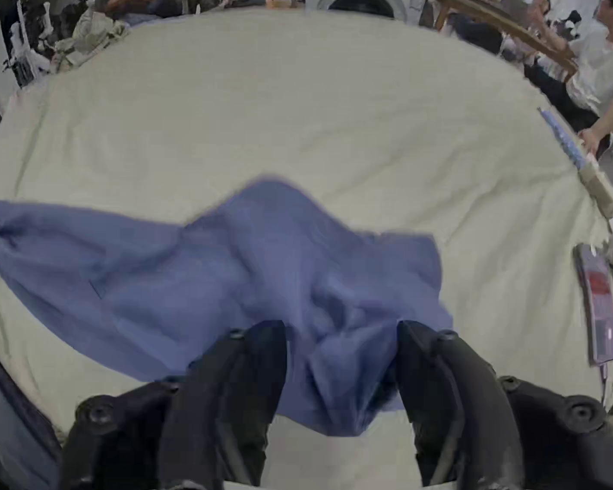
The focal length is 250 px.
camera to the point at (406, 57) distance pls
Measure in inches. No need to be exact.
Looking through the camera, the point at (406, 57) is about 14 inches away.
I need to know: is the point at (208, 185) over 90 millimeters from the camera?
Yes.
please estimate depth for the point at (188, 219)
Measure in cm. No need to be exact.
From where the picture was taken, the point at (188, 219) is about 19 centimeters away.
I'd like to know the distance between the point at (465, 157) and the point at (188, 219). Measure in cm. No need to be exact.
The direct distance between the point at (465, 157) and the point at (188, 219) works out to 30 centimeters.
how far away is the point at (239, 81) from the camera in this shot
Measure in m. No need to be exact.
Relative to the camera, the point at (239, 81) sits at a depth of 0.29 meters.
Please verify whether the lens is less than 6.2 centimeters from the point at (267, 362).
No.
